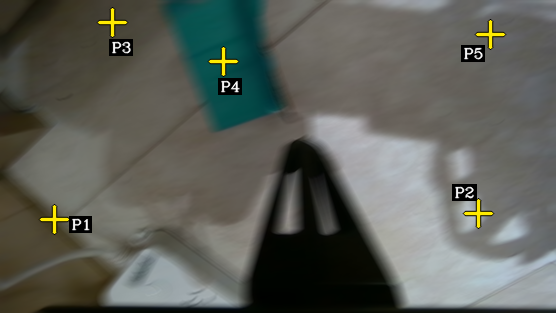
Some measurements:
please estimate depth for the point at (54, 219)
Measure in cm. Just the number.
29.3
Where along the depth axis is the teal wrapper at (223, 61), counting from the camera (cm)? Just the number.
23.8
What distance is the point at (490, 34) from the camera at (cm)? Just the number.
22.5
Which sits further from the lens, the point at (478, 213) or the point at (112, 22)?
point at (478, 213)
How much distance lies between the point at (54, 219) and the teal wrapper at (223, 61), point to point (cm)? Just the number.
24.4
